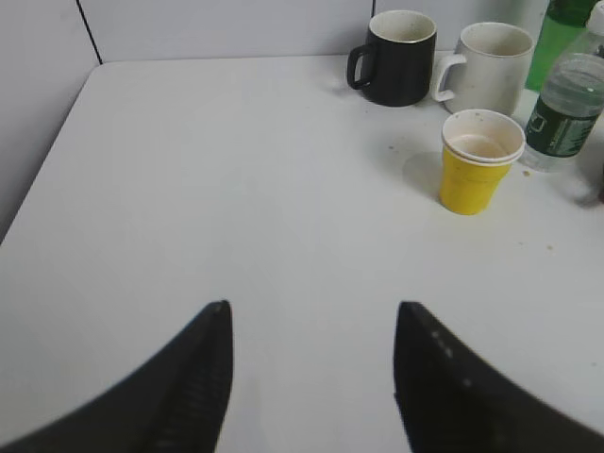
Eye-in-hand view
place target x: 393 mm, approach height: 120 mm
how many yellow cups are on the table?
just one
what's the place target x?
The place target x is 393 mm.
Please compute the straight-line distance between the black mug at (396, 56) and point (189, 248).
approximately 32.2 cm
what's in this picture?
A mostly empty white table with some mugs, a yellow cup and bottles grouped toward the upper right, and two dark gripper fingers at the bottom edge.
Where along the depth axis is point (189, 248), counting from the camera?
approximately 43.5 cm
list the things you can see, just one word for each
mugs, cup, bottles, table
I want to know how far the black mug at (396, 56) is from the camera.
approximately 54.1 cm
